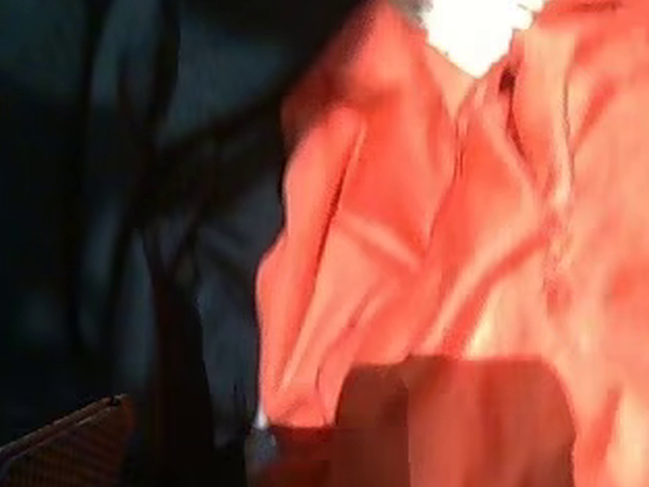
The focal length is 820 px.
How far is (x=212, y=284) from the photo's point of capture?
7.27 inches

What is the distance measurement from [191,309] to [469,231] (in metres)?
0.063

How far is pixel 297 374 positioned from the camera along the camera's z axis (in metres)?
0.180

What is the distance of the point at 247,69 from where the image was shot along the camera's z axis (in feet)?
0.622

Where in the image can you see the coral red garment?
(575, 243)

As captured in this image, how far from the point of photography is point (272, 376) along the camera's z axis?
181 mm

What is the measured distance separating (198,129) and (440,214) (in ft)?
0.188

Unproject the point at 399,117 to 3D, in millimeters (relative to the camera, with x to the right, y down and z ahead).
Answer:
(18, -30, 197)

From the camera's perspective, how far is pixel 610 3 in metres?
0.200

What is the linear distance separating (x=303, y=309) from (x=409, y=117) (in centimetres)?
5.3

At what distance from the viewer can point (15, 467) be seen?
77 millimetres

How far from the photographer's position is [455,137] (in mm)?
197

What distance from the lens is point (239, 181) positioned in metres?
0.191

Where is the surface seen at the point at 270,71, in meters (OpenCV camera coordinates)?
(-0.012, -0.039, 0.191)

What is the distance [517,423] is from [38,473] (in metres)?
0.100
